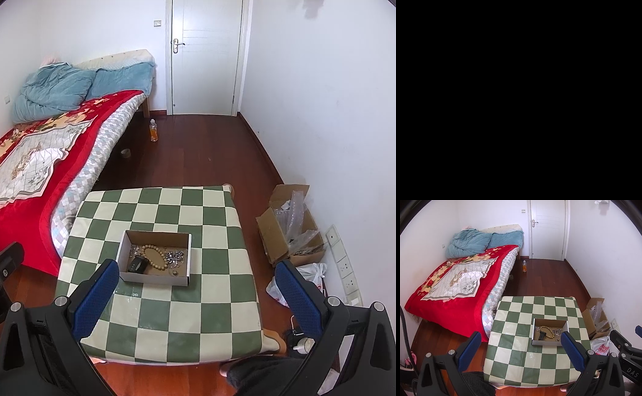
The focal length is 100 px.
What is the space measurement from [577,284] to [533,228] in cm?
155.5

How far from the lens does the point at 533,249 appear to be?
2168mm

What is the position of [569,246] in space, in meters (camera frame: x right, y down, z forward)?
(1.133, -1.240, 1.813)

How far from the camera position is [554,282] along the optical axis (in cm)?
156.8

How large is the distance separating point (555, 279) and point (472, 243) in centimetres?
176.0

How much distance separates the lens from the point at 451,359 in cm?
5.2

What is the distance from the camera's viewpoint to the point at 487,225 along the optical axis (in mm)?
1717

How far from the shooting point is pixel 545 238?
6.308ft

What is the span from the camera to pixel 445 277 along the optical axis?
1.04 metres

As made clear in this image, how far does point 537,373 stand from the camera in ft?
1.08

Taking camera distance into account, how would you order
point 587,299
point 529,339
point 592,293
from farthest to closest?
point 587,299, point 592,293, point 529,339

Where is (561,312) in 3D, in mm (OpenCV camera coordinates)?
(258, 93, 574)

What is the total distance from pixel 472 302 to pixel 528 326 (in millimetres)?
398

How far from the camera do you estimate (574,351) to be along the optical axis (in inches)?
2.81

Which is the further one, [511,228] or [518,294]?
[511,228]

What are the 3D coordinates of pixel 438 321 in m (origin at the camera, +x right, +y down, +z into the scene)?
(-0.843, 0.226, 0.690)

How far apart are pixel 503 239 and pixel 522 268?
770mm

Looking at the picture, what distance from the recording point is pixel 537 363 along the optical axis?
1.206ft

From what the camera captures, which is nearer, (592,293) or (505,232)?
(592,293)

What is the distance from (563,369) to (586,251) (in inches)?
64.26

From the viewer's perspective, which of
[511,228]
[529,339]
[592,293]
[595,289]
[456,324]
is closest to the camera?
[529,339]

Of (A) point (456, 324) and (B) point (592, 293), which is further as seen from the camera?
(B) point (592, 293)

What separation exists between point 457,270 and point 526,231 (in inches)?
67.19
